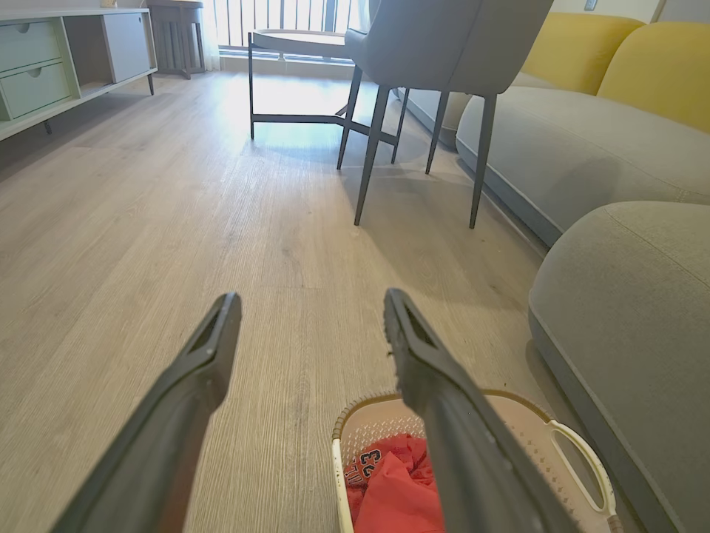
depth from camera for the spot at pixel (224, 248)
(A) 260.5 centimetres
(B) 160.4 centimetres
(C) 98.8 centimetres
C
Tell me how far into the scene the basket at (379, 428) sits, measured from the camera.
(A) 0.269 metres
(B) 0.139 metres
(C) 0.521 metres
C
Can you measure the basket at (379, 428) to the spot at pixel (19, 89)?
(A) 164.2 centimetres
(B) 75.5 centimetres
A
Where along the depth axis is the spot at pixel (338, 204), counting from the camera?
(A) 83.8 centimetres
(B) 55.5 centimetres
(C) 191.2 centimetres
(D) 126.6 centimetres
D
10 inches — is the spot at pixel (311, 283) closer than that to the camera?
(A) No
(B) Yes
A
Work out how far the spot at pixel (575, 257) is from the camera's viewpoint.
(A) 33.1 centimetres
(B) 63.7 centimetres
B
